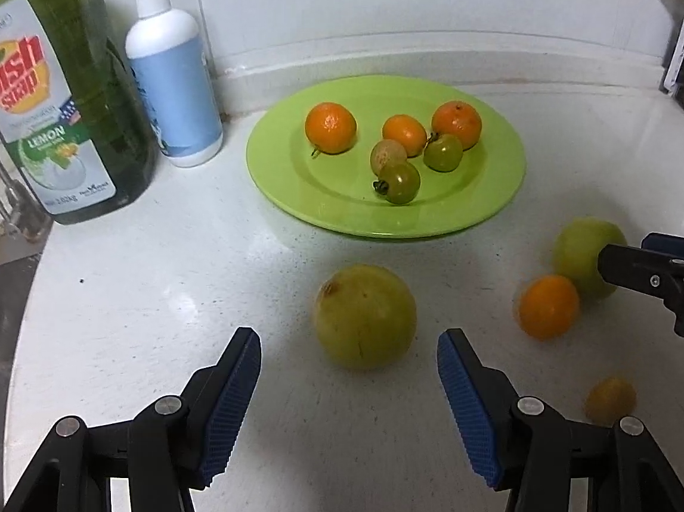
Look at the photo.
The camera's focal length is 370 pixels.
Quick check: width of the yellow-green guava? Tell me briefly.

About 4.7 cm, judging by the image.

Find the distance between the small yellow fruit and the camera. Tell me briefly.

About 13.3 cm.

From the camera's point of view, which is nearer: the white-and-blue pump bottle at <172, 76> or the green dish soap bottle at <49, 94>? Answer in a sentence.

The closer one is the green dish soap bottle.

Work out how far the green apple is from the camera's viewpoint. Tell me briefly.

Looks like 17.5 cm.

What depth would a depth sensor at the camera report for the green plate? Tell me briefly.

Close to 23.4 cm.

